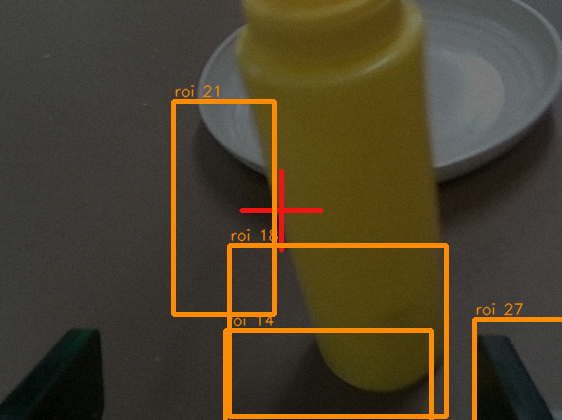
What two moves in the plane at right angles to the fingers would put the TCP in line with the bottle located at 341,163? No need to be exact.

1 centimetre to the right, then 5 centimetres up

